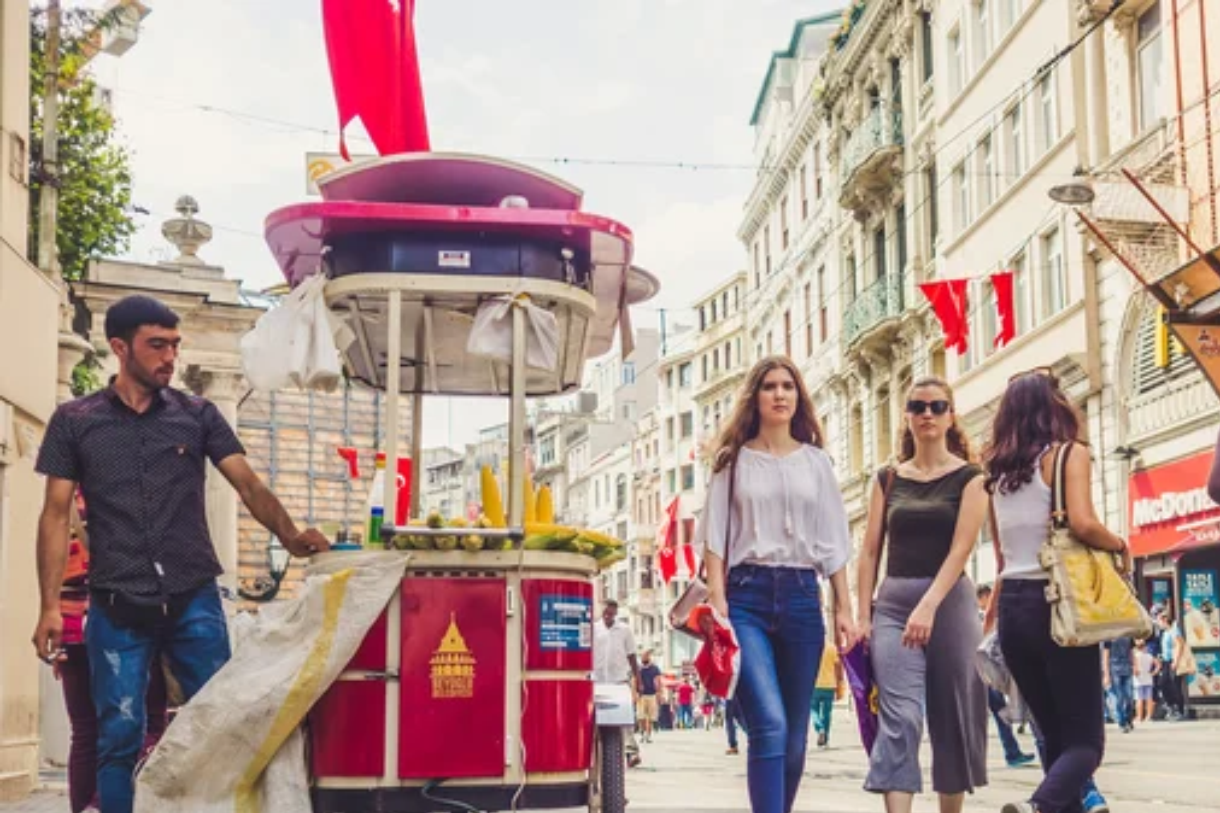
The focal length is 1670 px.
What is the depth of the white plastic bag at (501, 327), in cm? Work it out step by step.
Opposite edges: (468, 334), (559, 334)
Real size ≈ 32.5 cm
Size in the image = 559 - 468 = 91 px
Depth = focal length · real size / size in the image = 1670 · 32.5 / 91 = 596.4 cm
